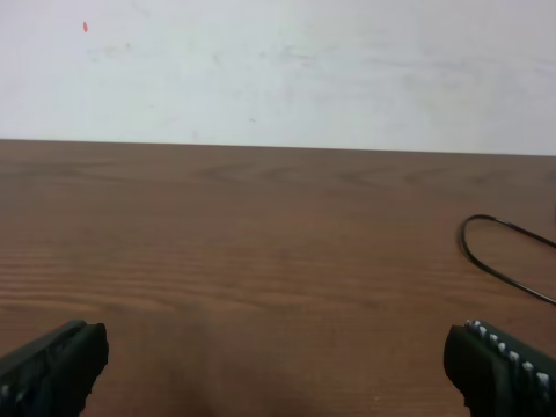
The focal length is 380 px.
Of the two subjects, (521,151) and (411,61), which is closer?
(411,61)

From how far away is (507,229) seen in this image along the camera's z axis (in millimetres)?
442

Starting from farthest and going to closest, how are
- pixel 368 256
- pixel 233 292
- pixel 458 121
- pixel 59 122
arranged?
1. pixel 458 121
2. pixel 59 122
3. pixel 368 256
4. pixel 233 292

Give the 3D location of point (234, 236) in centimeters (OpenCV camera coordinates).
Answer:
(-4.6, 3.0, 39.6)

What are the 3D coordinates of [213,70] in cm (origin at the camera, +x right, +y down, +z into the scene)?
(-9.7, -20.8, 56.5)

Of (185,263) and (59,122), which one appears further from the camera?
(59,122)

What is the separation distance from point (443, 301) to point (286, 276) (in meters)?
0.142

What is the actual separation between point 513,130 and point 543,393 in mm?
695

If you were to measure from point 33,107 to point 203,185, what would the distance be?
0.323 meters

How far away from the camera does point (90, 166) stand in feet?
1.674

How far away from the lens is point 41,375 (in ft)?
0.249

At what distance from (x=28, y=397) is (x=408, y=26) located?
0.612m

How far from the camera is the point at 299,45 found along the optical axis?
21.82 inches

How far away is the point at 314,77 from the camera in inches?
22.78

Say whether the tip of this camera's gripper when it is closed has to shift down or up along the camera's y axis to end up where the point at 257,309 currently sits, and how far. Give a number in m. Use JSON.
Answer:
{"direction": "down", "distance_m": 0.051}

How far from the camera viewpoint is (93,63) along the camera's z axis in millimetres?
549

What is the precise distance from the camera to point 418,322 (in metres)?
0.314

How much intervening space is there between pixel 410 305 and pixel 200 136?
42.8cm

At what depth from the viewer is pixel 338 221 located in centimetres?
43.2

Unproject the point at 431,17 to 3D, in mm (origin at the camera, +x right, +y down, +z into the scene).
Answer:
(223, -277, 543)

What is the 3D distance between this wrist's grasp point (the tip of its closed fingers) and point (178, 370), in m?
0.198

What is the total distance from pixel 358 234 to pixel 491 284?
0.449 feet

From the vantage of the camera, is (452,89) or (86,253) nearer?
(86,253)

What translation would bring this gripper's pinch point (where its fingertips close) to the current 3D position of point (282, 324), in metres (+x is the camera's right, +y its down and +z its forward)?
(0.004, 0.060, 0.207)

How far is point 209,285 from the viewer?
13.16 inches

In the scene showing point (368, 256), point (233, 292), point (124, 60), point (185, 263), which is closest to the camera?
point (233, 292)

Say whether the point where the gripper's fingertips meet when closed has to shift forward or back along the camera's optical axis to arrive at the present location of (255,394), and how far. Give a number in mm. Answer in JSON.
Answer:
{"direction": "forward", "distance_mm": 156}
